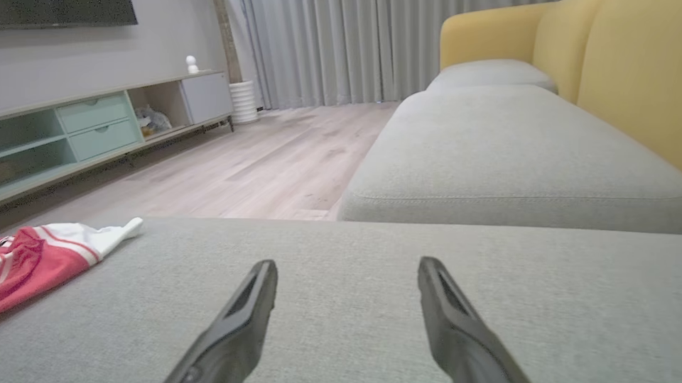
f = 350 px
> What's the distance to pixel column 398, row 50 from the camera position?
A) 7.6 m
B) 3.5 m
B
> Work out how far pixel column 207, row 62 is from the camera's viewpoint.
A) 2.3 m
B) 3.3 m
B
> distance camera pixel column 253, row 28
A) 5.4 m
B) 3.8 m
B
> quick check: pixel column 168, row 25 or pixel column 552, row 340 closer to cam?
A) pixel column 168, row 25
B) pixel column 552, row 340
B
